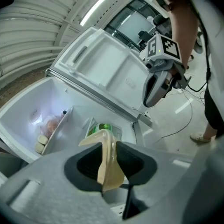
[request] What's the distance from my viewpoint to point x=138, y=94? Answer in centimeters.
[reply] 52.5
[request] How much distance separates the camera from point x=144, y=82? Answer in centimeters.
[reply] 51.2
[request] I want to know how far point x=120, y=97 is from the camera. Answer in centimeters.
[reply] 48.6
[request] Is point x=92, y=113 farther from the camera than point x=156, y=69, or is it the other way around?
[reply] point x=92, y=113
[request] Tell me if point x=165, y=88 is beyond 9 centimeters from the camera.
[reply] yes
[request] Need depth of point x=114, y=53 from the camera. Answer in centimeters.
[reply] 38.0
